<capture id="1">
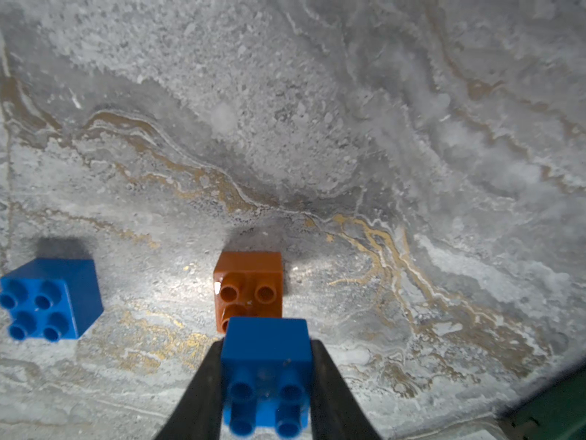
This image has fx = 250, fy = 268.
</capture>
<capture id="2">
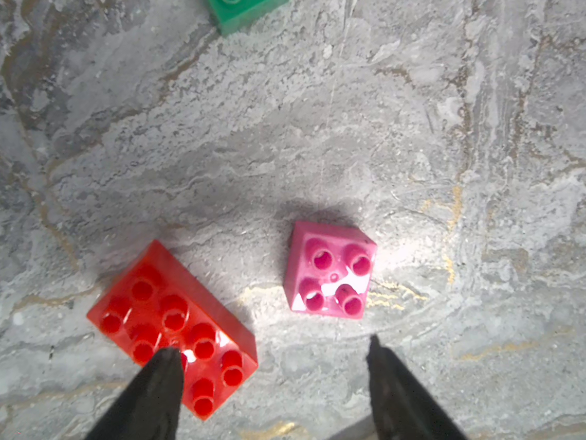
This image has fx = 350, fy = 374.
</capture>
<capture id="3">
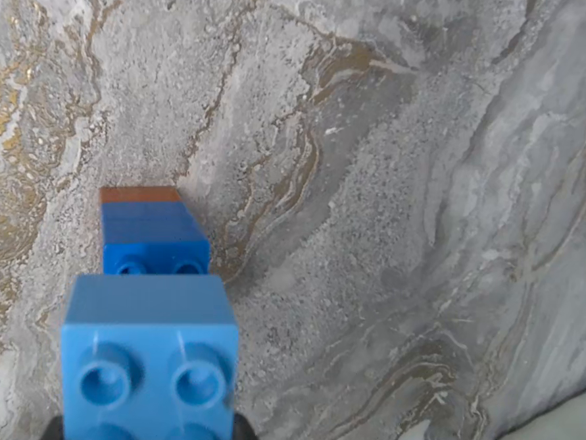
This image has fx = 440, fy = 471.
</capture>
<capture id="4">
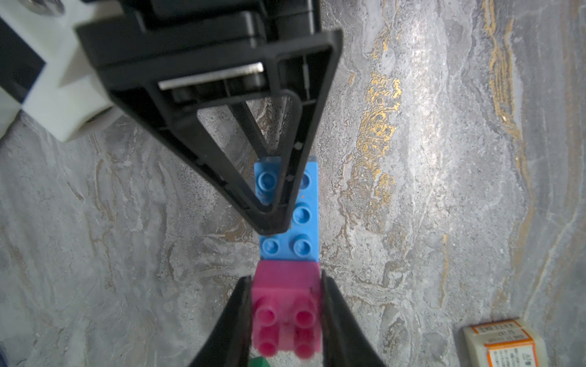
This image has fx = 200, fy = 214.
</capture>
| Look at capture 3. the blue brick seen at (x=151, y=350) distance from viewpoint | 7.7 centimetres |
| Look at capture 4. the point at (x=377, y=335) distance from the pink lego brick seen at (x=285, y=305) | 17.5 centimetres |
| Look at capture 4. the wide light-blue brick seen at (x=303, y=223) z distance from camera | 9.9 centimetres |
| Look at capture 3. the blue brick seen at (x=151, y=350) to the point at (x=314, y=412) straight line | 18.7 centimetres |
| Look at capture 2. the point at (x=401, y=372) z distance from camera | 9.4 centimetres |
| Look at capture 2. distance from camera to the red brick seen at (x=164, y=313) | 13.3 centimetres |
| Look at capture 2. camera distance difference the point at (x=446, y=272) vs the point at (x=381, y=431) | 7.4 centimetres |
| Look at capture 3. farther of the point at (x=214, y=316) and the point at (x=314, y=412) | the point at (x=314, y=412) |
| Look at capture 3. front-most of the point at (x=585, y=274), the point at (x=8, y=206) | the point at (x=8, y=206) |
